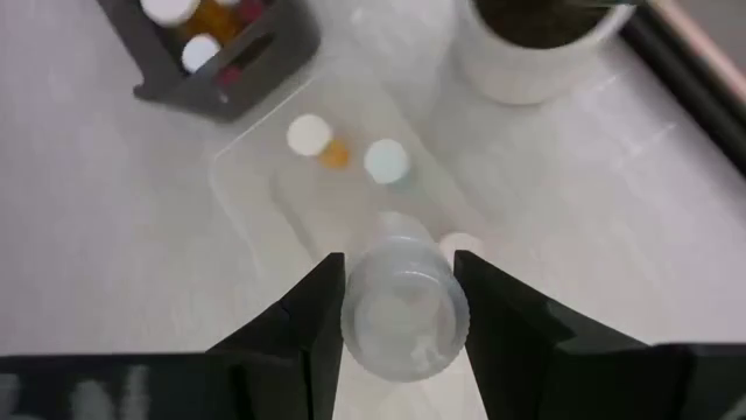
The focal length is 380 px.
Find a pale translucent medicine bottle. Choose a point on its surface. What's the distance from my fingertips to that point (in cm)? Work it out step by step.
Where the fingertips would meet: pixel (408, 273), depth: about 10.9 cm
Pale translucent medicine bottle: pixel (402, 308), depth: about 8.8 cm
Forward = object depth - fingertip depth = 8.8 - 10.9 = -2.1 cm
Right of the fingertips: about -0.3 cm
Down from the fingertips: about 0.5 cm
Distance = sqrt(forward^2 + right^2 + down^2) = sqrt((-2.1)^2 + (-0.3)^2 + 0.5^2) = 2.2 cm
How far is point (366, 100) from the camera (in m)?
0.310
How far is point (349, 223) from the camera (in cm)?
30.3
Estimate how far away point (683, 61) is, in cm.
25.5
